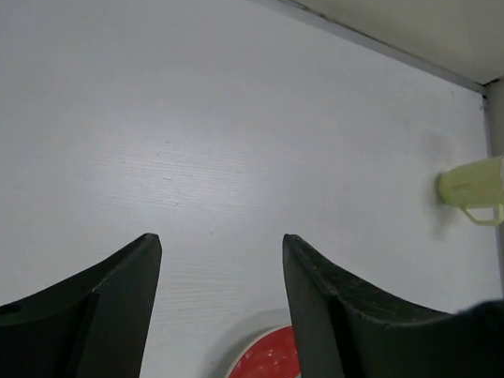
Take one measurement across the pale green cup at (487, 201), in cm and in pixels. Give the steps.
Physical size ~ 10.9 cm
Opposite edges: (476, 161), (494, 225)
Size in pixels = sqrt((494 - 476)**2 + (225 - 161)**2) = 66 px
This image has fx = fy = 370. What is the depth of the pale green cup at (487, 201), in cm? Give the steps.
Depth = focal length * physical size / size in pixels = 370 * 10.9 / 66 = 61.1 cm
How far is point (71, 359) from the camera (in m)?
0.07
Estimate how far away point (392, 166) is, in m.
0.61
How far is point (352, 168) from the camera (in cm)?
56.1
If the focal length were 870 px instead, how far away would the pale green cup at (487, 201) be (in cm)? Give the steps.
Depth = focal length * physical size / size in pixels = 870 * 10.9 / 66 = 143.7 cm
